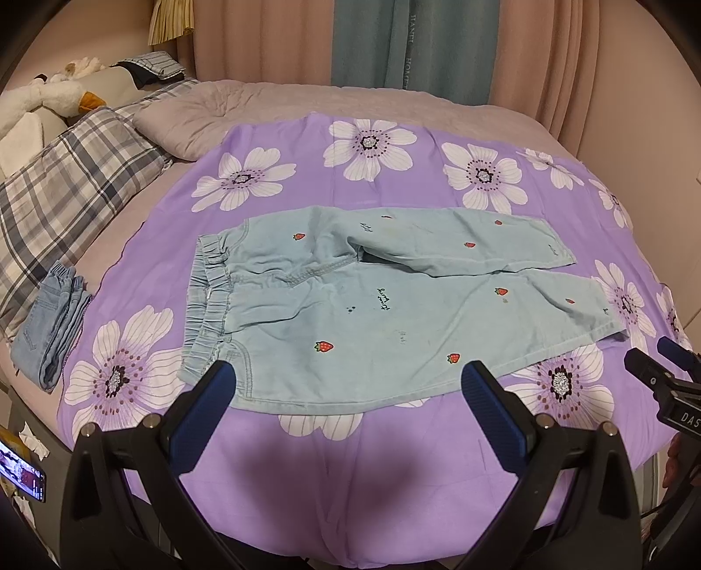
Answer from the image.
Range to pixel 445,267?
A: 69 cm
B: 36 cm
B
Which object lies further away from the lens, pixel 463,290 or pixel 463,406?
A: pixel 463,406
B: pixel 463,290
B
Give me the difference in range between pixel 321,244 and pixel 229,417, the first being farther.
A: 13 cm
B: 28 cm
A
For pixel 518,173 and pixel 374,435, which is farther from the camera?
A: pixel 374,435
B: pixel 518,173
B
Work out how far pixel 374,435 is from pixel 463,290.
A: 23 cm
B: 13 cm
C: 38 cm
A
